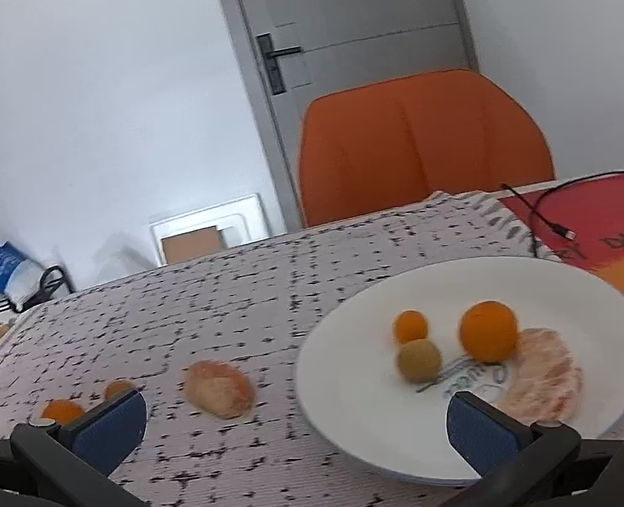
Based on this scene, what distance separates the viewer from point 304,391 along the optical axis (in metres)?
0.248

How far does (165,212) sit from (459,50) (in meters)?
1.331

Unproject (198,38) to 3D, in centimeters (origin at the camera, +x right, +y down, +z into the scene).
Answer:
(-41.9, -81.5, 160.8)

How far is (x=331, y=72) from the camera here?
5.481 ft

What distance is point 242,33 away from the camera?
1604 millimetres

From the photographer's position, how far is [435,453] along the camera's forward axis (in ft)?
0.719

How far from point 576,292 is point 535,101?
1252 millimetres

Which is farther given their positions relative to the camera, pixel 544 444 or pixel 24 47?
pixel 24 47

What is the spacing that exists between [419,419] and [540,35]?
1266 millimetres

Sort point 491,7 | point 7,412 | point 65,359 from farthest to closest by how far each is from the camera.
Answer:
point 491,7, point 65,359, point 7,412

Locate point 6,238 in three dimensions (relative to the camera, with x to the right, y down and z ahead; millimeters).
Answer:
(-1408, -87, 1849)

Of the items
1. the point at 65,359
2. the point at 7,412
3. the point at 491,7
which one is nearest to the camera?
the point at 7,412

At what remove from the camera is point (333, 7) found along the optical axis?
1582mm

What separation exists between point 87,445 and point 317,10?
1.770m

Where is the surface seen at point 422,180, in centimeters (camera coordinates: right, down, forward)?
(20.6, -13.7, 86.0)

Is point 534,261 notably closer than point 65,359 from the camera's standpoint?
Yes

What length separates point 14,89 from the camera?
161.8cm

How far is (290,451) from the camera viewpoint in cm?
25.6

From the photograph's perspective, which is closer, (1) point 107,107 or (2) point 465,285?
(2) point 465,285

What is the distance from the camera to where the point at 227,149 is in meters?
1.761

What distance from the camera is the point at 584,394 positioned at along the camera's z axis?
21.2cm

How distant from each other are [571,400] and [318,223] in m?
0.594

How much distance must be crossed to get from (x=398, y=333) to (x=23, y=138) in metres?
1.968
